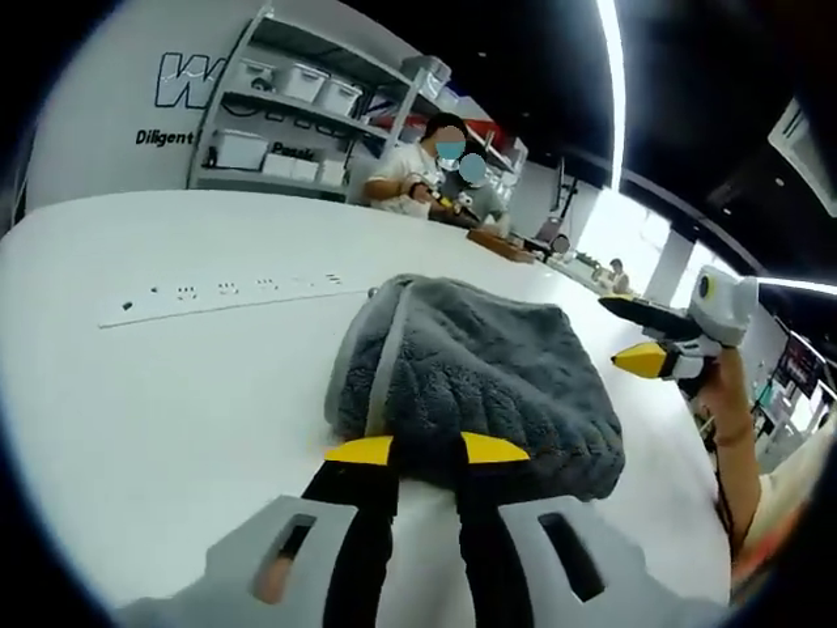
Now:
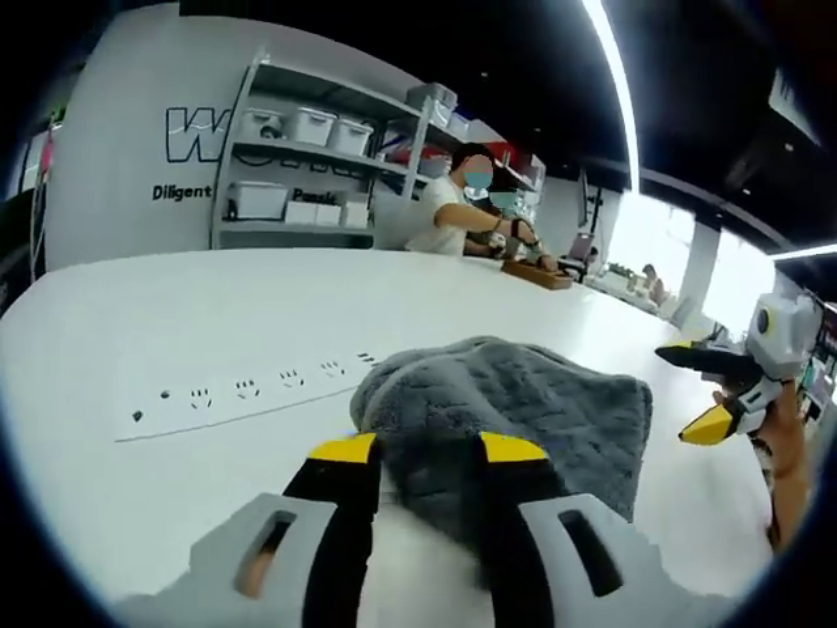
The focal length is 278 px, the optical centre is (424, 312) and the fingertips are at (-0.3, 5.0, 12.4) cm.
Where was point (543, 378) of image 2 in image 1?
[489, 315]
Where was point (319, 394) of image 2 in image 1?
[291, 297]
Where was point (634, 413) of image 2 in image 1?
[573, 337]
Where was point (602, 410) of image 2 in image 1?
[545, 337]
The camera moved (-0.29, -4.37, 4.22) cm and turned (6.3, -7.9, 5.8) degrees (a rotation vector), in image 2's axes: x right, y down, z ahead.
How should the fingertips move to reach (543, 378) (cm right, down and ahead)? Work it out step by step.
Match in image 1: (489, 315)
Lens distortion: too large to triangulate
Depth ≈ 19.5 cm
Right of the camera ≈ 9.2 cm
Down from the camera ≈ 5.1 cm
From the fingertips = (right, down, depth) − fingertips = (9.2, 5.1, 19.5) − (-0.3, 5.0, 12.4) = (9.5, 0.1, 7.1) cm
Is that point where the fingertips would close? no
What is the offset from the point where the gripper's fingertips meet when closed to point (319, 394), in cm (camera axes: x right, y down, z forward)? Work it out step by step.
Match in image 1: (291, 297)
Lens distortion: too large to triangulate
Depth ≈ 21.1 cm
Right of the camera ≈ -8.6 cm
Down from the camera ≈ 6.8 cm
From the fingertips = (right, down, depth) − fingertips = (-8.6, 6.8, 21.1) − (-0.3, 5.0, 12.4) = (-8.3, 1.8, 8.7) cm
Is that point where the fingertips would close? no
